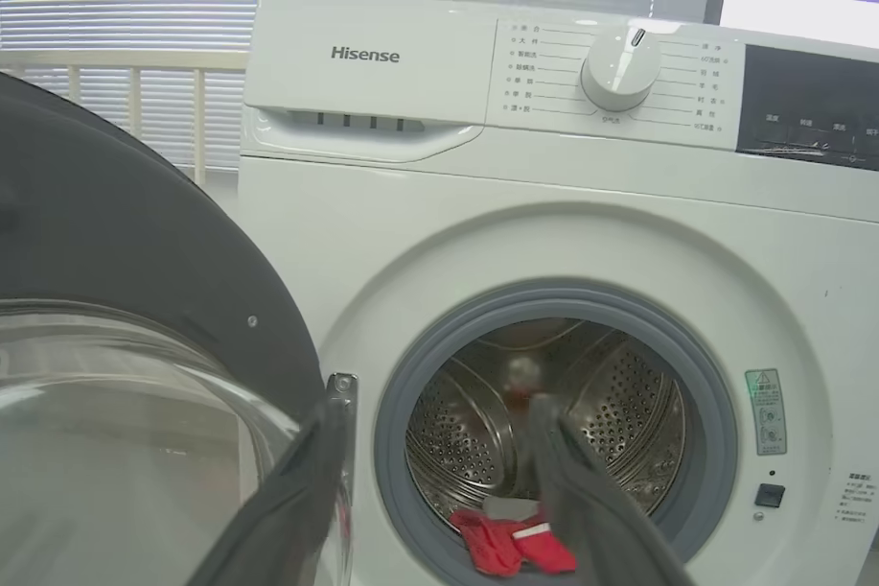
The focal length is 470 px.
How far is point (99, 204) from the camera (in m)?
0.215
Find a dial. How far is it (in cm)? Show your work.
Pixel: (619, 67)
Edge pixels: (589, 49), (652, 84)
Span in the image = sqrt((652 - 589)^2 + (84 - 49)^2) = 72 px
True span ≈ 5.4 cm
Depth = focal length * true span / span in the image = 470 * 5.4 / 72 = 35.2 cm
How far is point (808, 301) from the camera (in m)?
0.367
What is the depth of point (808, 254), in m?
0.361
